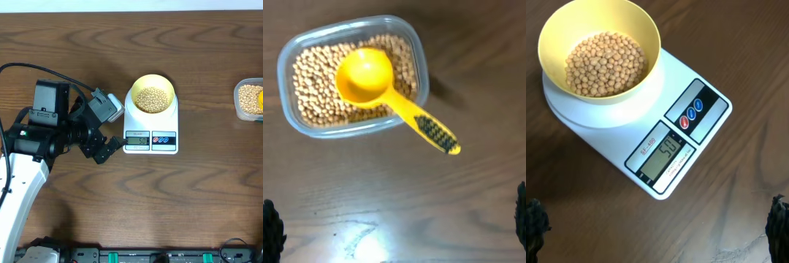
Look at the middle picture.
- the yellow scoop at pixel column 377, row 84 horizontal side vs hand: Left.
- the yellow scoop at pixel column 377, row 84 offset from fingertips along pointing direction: 0.184 m.
